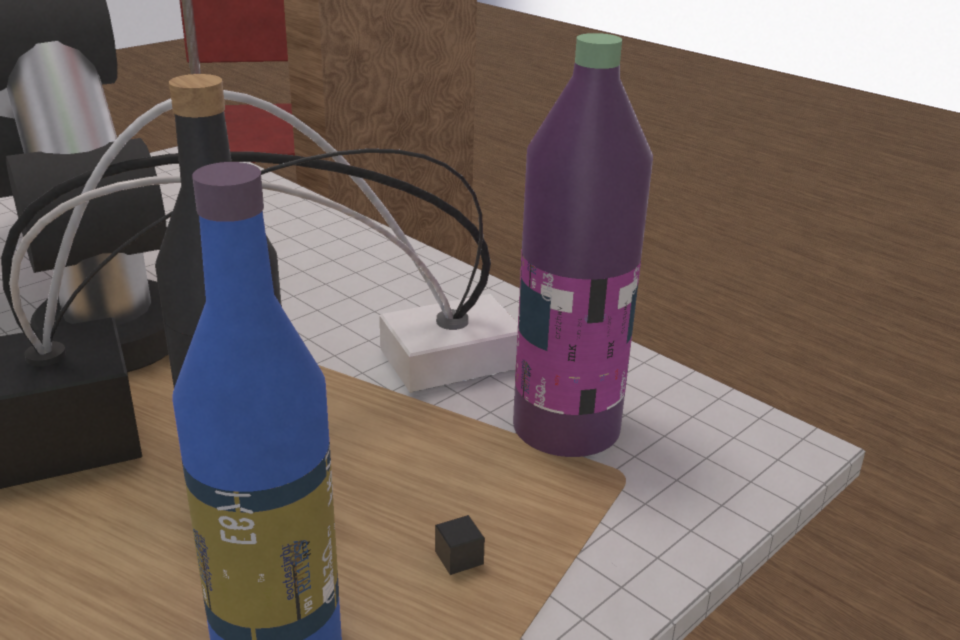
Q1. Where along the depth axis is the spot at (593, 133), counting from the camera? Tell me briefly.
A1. Around 25.1 in.

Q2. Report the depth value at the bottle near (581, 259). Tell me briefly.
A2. Approximately 26.3 in.

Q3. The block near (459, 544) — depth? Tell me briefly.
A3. Approximately 24.7 in.

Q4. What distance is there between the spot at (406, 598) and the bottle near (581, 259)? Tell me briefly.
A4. About 10.0 in, straight-line.

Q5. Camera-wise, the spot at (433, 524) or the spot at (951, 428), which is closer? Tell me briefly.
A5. I'd say the spot at (433, 524).

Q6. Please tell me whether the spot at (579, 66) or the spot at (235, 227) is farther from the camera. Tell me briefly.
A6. I'd go with the spot at (579, 66).

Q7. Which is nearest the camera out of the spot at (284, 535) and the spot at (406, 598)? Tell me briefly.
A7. The spot at (284, 535), I think.

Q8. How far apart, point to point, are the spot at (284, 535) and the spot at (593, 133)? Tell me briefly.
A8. Around 12.8 in.

